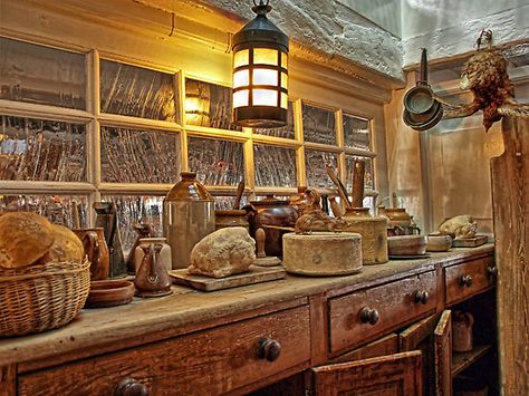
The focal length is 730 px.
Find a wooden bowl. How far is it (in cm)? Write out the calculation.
Pixel: (109, 293)
Edge pixels: (87, 298), (134, 289)
Span in pixels = √((134 − 87)² + (298 − 289)²) = 48 px
Physical span ≈ 14.6 cm
Distance = focal length × physical span / span in pixels = 730 × 14.6 / 48 = 222.0 cm
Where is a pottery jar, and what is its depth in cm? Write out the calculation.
Pixel: (186, 218)
Edge pixels: (180, 267), (193, 173)
Span in pixels = √((193 − 180)² + (267 − 173)²) = 95 px
Physical span ≈ 36.7 cm
Distance = focal length × physical span / span in pixels = 730 × 36.7 / 95 = 282.0 cm
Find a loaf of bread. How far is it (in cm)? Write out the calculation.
Pixel: (65, 247)
Edge pixels: (51, 224), (77, 262)
Span in pixels = √((77 − 51)² + (262 − 224)²) = 46 px
Physical span ≈ 13.2 cm
Distance = focal length × physical span / span in pixels = 730 × 13.2 / 46 = 209.5 cm
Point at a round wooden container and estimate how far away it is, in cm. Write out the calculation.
Pixel: (323, 253)
Edge pixels: (284, 253), (361, 253)
Span in pixels = 361 − 284 = 77 px
Physical span ≈ 28.8 cm
Distance = focal length × physical span / span in pixels = 730 × 28.8 / 77 = 273.0 cm
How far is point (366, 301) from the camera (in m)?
2.748
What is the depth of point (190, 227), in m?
2.803
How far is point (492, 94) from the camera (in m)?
3.707
